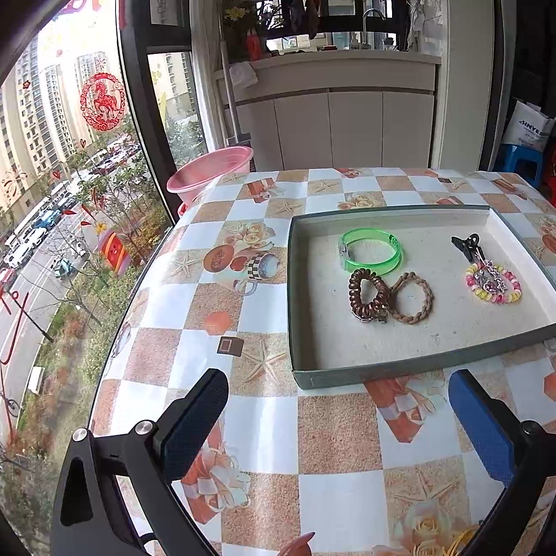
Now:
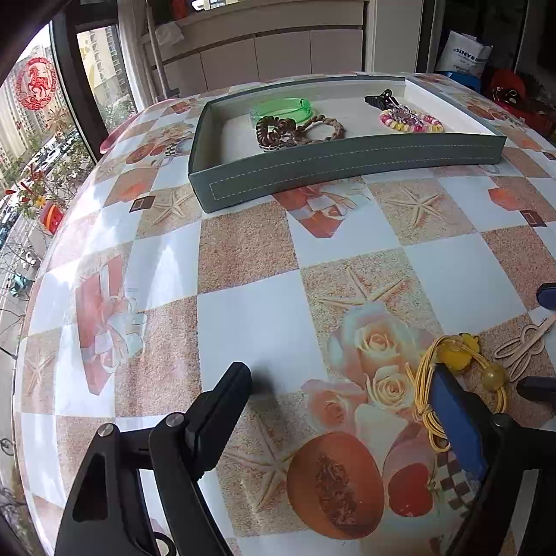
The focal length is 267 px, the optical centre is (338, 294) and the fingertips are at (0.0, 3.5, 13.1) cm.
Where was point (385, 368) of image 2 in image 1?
[427, 541]
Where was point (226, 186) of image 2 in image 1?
[325, 379]
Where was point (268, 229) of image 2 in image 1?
[360, 425]
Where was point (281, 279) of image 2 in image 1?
[368, 475]
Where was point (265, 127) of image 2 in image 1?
[358, 287]
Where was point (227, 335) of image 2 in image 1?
[322, 511]
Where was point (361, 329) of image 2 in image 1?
[418, 517]
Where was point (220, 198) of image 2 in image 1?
[318, 385]
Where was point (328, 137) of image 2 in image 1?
[418, 312]
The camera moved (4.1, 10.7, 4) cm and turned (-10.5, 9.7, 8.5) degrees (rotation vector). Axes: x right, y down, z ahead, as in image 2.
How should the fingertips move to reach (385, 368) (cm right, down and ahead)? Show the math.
Same point in image 1: (427, 541)
Lens distortion: too large to triangulate
Depth ≈ 12.1 cm
Right of the camera ≈ 2.3 cm
Down from the camera ≈ 3.5 cm
From the fingertips = (right, down, depth) - fingertips = (2.3, 3.5, 12.1) - (0.0, 3.5, 13.1) = (2.3, 0.0, -1.0) cm
Between the fingers? maybe
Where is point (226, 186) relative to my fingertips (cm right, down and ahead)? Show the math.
Same point in image 1: (325, 379)
Lens distortion: too large to triangulate
Depth ≈ 16.2 cm
Right of the camera ≈ -7.7 cm
Down from the camera ≈ -7.5 cm
From the fingertips = (right, down, depth) - fingertips = (-7.7, -7.5, 16.2) - (0.0, 3.5, 13.1) = (-7.7, -11.0, 3.1) cm
Between the fingers? no
